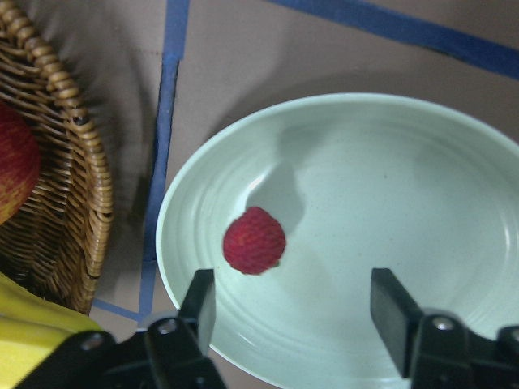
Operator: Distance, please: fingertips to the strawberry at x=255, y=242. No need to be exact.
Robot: ~3 cm
